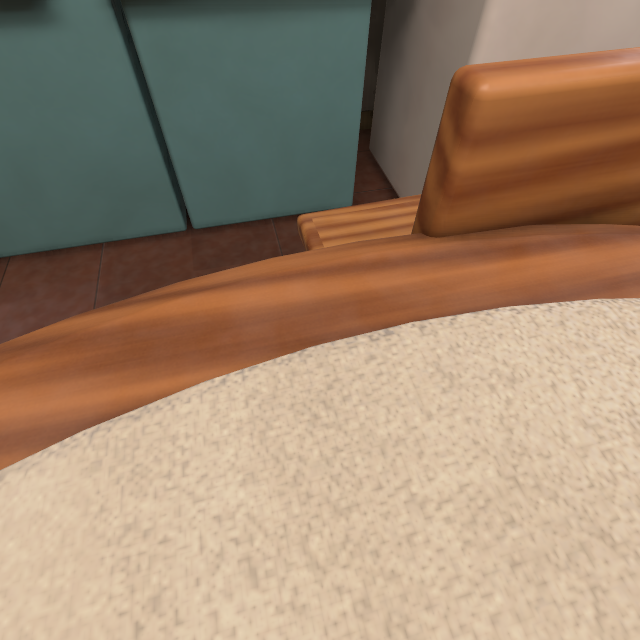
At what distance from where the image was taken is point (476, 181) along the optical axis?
0.288m

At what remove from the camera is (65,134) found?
1103 millimetres

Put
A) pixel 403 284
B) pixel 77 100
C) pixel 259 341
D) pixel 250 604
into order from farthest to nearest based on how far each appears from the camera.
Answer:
1. pixel 77 100
2. pixel 403 284
3. pixel 259 341
4. pixel 250 604

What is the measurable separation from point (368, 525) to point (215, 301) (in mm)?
176

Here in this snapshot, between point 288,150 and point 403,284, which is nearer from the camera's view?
point 403,284

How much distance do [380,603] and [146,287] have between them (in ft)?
4.298

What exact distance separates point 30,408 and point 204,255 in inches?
48.39

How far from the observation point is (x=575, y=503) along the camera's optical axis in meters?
0.182

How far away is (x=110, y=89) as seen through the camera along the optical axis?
3.429ft

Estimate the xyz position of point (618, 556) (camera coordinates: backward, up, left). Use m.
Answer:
(-0.169, -0.106, -0.133)

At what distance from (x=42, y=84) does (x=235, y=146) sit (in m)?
0.522

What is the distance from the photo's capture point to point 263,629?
5.98 inches

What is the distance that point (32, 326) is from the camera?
118.4cm

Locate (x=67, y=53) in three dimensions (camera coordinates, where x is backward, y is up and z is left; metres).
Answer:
(-0.963, 0.680, 0.644)

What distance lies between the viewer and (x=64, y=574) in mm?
162

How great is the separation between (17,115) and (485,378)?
1374 millimetres

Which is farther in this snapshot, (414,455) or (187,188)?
(187,188)

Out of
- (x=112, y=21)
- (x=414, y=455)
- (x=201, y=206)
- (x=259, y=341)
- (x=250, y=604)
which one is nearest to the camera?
(x=250, y=604)

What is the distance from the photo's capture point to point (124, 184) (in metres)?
1.260

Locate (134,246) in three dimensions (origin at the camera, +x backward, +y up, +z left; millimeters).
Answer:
(-1413, 275, 694)

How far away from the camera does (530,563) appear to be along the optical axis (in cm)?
16.7

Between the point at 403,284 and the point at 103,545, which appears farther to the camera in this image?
the point at 403,284

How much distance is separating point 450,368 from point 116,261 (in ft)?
4.655
